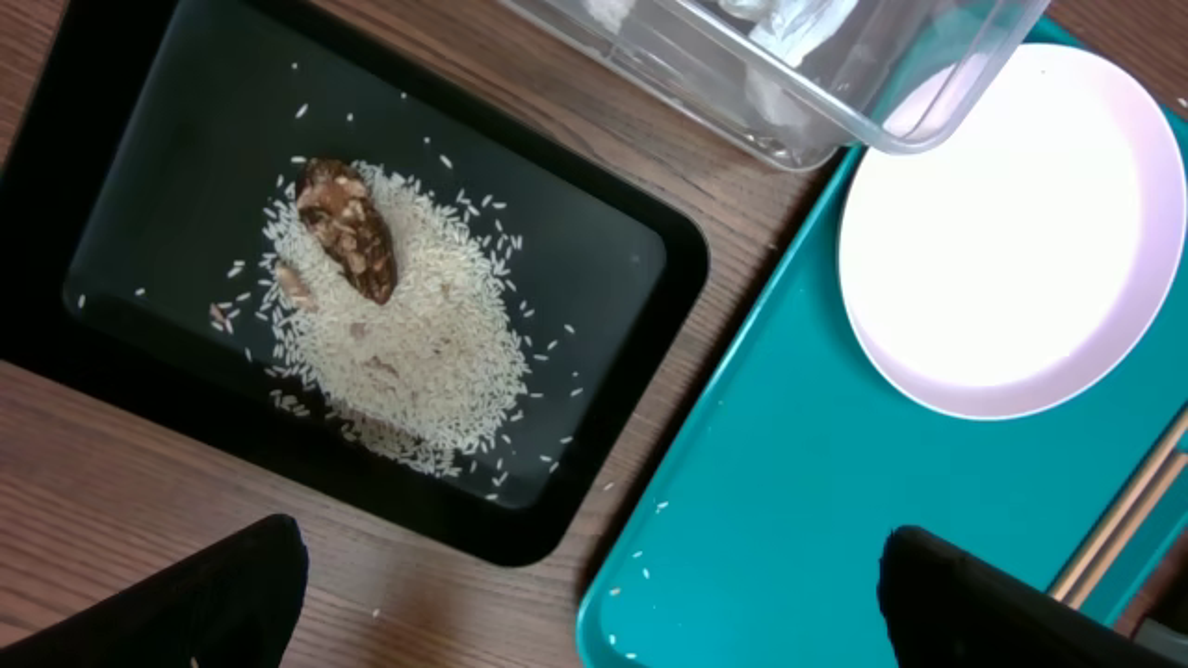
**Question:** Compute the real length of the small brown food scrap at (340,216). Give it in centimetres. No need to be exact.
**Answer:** It measures roughly 7 centimetres.

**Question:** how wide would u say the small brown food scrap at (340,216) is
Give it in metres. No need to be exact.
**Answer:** Somewhere near 0.03 metres.

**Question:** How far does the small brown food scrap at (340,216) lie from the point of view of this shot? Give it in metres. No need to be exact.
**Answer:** It's 0.26 metres away.

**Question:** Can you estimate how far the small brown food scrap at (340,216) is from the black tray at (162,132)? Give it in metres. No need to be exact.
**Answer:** About 0.09 metres.

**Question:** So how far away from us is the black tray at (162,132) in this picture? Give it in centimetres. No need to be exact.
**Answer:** 27 centimetres.

